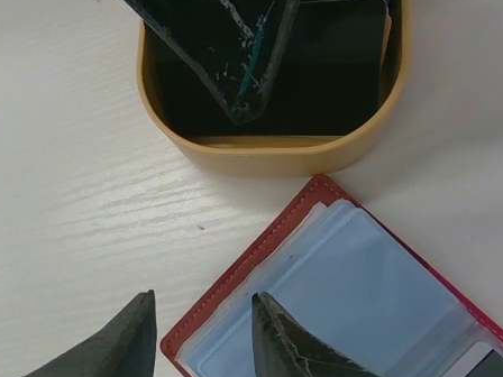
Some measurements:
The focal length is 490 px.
How far in front of the end effector tip, along its axis, is the tan tray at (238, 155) in inches?
Answer: 2 inches
How far is the red card holder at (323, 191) beyond where the jaws currently end, along the gripper axis in inches?
Answer: 3 inches
Checking alignment with the tan tray: does the arm go left or right?
Answer: Right
Does the red card holder lie on the left-hand or right-hand side of the gripper?
Answer: Right
